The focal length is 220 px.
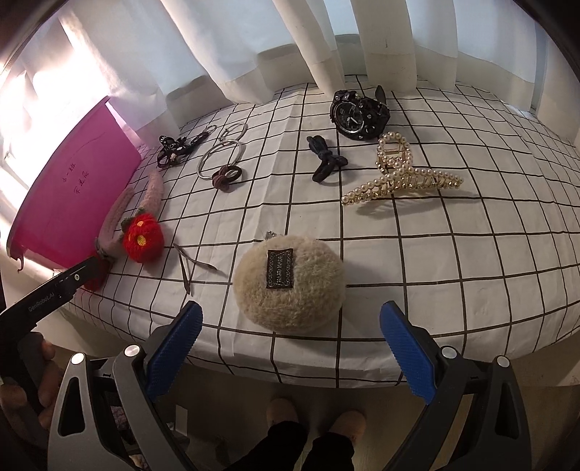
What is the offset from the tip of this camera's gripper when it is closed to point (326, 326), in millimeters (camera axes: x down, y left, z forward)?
(18, -23, 18)

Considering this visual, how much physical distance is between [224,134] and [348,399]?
2.980 feet

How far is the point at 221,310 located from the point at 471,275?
0.661 feet

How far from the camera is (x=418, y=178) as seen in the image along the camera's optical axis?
155 millimetres

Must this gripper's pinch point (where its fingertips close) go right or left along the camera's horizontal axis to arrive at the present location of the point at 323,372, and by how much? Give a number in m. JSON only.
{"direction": "right", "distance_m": 0.022}

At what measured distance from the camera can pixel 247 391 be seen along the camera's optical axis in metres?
0.804

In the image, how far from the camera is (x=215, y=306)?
0.582 ft

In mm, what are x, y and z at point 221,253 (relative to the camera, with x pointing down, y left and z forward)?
(5, 65, 202)

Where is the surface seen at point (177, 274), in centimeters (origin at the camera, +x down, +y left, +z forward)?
(2.8, 11.7, 20.8)

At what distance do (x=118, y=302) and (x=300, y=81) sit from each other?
1.530 ft

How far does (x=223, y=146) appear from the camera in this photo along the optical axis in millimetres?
296

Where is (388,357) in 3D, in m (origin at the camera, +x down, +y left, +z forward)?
(0.073, -0.064, 0.126)

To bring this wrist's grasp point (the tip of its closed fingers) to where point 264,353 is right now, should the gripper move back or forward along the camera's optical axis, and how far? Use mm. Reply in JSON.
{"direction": "forward", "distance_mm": 20}

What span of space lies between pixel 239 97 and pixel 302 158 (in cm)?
22.6

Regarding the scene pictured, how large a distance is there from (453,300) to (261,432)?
971mm

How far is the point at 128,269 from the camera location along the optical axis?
240 millimetres

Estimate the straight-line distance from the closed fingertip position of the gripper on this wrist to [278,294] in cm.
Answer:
1.2

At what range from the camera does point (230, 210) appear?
0.731 ft

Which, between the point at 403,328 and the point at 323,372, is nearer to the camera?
the point at 403,328

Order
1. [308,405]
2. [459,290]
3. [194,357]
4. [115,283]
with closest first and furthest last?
[459,290], [194,357], [115,283], [308,405]

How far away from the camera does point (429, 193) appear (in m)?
0.169

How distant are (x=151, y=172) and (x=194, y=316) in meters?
0.298

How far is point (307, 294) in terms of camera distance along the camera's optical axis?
0.124 metres

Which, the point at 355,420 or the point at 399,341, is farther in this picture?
the point at 355,420

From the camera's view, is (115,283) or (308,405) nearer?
(115,283)

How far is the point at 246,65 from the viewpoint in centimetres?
26.7

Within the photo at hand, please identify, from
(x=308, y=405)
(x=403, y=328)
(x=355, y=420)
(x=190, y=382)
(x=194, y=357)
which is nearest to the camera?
(x=403, y=328)
